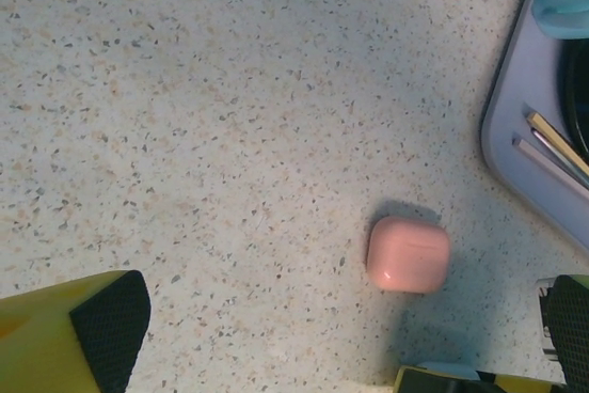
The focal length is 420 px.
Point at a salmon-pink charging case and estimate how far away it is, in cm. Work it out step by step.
Pixel: (409, 253)
Endpoints: (404, 291), (413, 220)
Size in the image = √((413 − 404)² + (291 − 220)²) = 72 px
Real size ≈ 4.3 cm
Distance = focal length × real size ÷ size in the image = 420 × 4.3 ÷ 72 = 25.1 cm
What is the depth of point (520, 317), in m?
0.337
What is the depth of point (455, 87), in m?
0.314
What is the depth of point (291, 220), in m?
0.233
